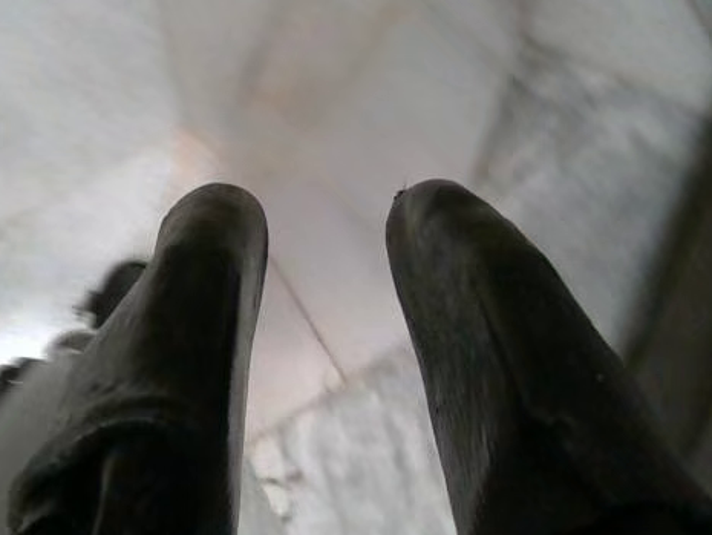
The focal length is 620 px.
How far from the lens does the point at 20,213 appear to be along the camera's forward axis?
57.7 cm

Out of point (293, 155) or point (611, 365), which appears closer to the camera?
point (611, 365)

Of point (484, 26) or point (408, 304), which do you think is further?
point (484, 26)

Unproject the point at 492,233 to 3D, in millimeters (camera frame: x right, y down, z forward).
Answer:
(17, -4, 77)

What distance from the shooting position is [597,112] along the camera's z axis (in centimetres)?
67.7

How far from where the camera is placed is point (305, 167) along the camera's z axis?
24.54 inches

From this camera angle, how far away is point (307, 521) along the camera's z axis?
2.194ft

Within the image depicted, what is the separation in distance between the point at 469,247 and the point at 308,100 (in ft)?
1.866

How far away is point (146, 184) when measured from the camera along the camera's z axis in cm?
59.5

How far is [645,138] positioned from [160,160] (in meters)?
0.516

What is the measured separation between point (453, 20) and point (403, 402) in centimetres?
40.2

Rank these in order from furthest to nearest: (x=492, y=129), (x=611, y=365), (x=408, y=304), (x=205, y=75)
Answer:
1. (x=492, y=129)
2. (x=205, y=75)
3. (x=408, y=304)
4. (x=611, y=365)

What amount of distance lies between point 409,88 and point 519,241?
588 mm

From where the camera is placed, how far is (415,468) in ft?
2.238

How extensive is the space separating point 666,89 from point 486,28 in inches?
8.41

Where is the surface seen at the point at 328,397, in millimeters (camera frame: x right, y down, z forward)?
(-31, 140, 660)

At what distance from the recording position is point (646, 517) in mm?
74

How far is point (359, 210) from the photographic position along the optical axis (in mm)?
639

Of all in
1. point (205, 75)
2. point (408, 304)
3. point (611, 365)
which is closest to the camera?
point (611, 365)

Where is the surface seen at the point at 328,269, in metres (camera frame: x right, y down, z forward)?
(-0.030, 0.001, 0.642)

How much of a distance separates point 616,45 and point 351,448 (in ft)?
1.689

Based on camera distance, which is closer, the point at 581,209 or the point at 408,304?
the point at 408,304

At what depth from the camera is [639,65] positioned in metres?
0.679
